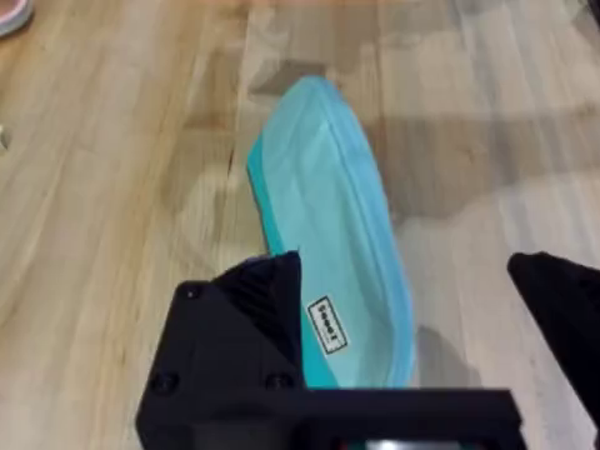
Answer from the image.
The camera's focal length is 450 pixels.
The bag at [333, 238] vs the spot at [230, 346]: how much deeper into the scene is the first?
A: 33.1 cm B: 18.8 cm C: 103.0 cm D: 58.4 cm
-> B
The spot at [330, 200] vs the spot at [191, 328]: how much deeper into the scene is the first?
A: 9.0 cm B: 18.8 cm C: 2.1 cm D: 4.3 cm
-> B
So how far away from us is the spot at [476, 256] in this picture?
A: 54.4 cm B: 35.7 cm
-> B
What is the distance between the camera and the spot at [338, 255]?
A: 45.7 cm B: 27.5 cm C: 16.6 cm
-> B
